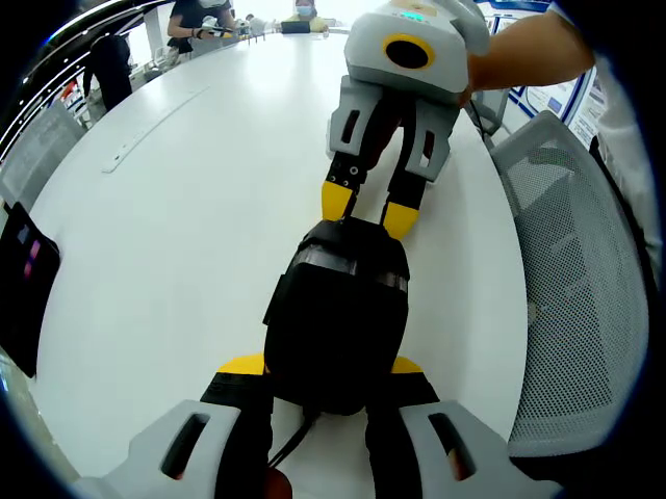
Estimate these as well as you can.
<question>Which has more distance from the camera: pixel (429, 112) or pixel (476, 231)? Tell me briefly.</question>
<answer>It's pixel (476, 231).</answer>
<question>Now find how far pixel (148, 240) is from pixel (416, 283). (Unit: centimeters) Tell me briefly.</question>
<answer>It's about 24.6 centimeters.</answer>
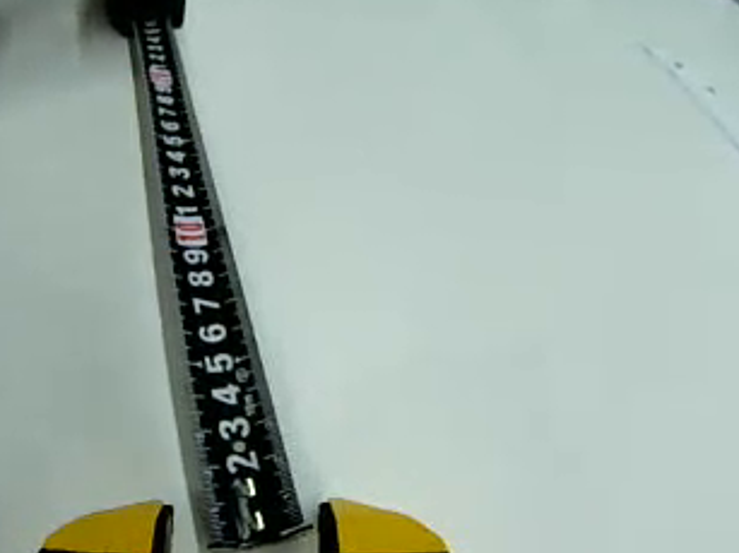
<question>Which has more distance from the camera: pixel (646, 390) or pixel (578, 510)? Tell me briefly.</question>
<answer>It's pixel (646, 390).</answer>
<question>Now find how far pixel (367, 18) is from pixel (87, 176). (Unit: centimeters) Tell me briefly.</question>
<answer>It's about 19.7 centimeters.</answer>
